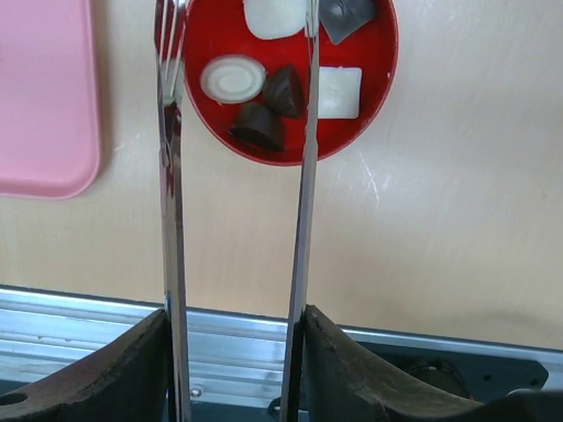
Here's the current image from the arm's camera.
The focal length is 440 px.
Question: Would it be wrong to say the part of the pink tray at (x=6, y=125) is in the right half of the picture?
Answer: Yes

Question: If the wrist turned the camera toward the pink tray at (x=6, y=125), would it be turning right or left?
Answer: Left

